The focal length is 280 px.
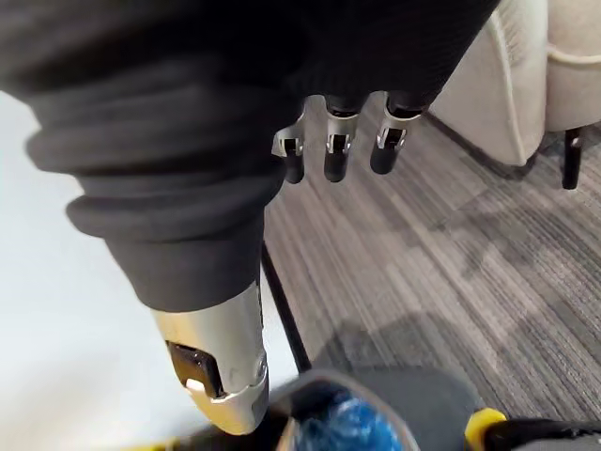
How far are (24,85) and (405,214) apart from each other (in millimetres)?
659

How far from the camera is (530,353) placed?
436 mm

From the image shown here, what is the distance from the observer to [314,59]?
0.208 feet

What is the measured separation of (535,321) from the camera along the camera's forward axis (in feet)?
1.462

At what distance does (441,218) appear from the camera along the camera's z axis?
584 millimetres

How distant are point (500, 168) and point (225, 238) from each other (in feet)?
2.143

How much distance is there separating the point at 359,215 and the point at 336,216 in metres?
0.065

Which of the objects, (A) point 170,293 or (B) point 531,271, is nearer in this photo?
(A) point 170,293

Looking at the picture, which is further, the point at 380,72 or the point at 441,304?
the point at 441,304

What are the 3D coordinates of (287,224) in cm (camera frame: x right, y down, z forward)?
(-1.8, -3.6, 85.3)

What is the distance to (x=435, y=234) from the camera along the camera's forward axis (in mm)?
582

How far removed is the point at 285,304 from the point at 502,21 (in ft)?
2.194

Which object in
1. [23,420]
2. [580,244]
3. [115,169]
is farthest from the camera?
[580,244]

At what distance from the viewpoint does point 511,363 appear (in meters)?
0.445

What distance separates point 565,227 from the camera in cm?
46.2

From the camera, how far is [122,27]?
39mm

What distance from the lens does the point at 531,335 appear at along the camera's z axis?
1.451 ft

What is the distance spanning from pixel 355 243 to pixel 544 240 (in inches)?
13.54

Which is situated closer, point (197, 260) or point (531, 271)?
point (197, 260)

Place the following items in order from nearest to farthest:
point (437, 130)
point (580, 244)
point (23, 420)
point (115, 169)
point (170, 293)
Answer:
point (115, 169) → point (170, 293) → point (23, 420) → point (580, 244) → point (437, 130)

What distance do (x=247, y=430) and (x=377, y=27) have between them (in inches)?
5.59

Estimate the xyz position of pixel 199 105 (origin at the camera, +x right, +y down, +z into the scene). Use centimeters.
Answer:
(-1.6, -2.2, 4.8)

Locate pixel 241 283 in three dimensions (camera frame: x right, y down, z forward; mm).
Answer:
(-14, 13, 79)
